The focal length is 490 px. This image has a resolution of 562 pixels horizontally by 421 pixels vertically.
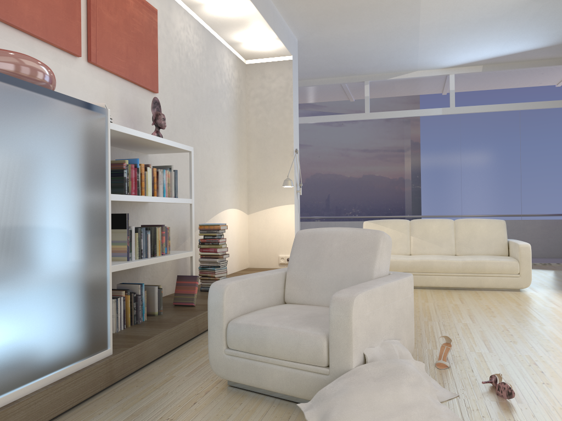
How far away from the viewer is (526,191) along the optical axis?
859 cm

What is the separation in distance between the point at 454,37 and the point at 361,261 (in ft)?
18.8

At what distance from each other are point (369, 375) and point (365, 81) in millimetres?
7899

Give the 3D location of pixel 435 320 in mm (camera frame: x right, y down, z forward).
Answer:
(1347, 964, 4243)

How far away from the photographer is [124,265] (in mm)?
3279

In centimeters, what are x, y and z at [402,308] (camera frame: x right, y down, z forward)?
(68, 55, 273)

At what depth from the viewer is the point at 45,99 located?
7.50 ft

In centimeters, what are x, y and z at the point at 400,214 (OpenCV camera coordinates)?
(388, 12, 1575)

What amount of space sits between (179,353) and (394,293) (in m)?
1.58

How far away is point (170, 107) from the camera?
193 inches

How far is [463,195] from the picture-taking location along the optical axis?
29.1 ft

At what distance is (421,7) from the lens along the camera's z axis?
624 centimetres

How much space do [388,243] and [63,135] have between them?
6.22 ft

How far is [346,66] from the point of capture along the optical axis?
8691 millimetres

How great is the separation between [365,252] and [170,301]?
2240 mm

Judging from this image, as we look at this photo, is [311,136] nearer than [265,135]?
No

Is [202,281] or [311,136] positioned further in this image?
[311,136]

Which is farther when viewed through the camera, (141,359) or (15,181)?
(141,359)

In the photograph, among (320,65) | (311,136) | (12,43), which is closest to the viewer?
(12,43)

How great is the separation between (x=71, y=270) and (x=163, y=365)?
38.8 inches

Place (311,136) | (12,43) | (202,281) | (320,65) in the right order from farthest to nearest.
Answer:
(311,136) > (320,65) > (202,281) > (12,43)

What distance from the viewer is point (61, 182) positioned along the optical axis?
2.38 metres

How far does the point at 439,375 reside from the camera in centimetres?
282
